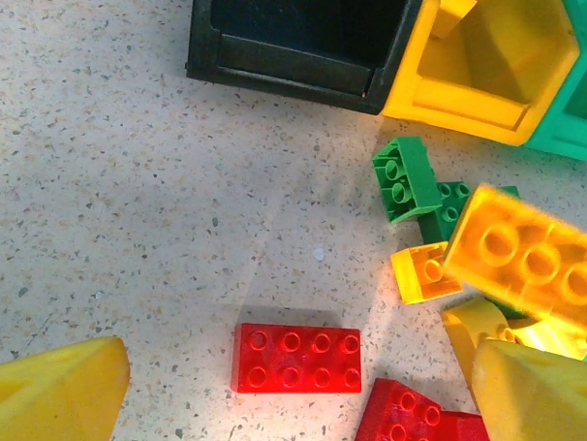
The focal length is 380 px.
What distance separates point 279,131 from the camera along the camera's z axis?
0.800 ft

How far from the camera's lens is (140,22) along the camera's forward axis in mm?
235

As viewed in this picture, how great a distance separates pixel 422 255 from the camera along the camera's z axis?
224 millimetres

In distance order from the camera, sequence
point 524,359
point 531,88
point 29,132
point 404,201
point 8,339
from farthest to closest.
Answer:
point 531,88, point 404,201, point 29,132, point 8,339, point 524,359

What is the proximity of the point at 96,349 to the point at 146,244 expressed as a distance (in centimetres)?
12.0

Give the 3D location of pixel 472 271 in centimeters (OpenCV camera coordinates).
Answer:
(6.1, 1.8, 12.9)

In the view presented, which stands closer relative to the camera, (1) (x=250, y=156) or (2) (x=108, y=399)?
(2) (x=108, y=399)

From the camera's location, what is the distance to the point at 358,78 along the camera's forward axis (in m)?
0.225

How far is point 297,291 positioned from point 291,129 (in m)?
0.105

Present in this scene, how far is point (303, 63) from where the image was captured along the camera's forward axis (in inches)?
8.46

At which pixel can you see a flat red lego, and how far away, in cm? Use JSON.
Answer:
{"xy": [296, 359], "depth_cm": 18.2}

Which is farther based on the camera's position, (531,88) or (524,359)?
(531,88)

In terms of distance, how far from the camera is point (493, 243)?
130 mm

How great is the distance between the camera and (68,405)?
7.1 cm

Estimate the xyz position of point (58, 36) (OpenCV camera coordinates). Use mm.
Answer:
(-135, -106, 214)

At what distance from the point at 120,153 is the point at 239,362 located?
0.127 metres

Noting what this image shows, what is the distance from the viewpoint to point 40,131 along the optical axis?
0.195 m

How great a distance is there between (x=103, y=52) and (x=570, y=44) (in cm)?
29.5
